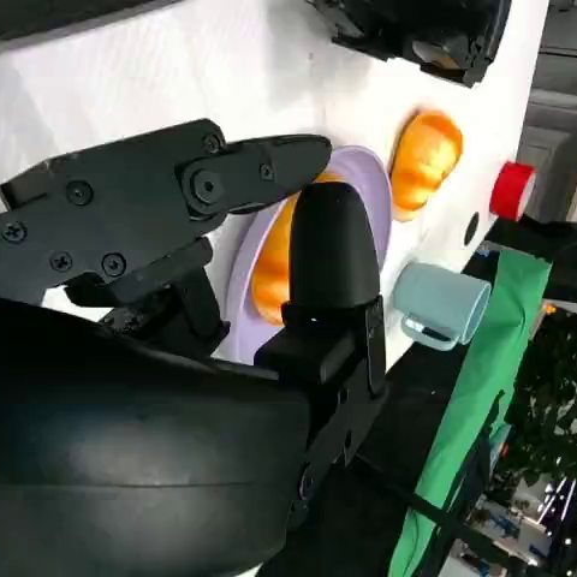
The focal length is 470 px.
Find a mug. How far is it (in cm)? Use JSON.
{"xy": [442, 302], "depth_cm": 52.4}
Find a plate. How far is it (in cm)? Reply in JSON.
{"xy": [375, 180], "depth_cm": 37.2}
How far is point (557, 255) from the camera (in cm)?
137.0
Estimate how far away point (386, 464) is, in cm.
81.6
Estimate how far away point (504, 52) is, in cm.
57.7
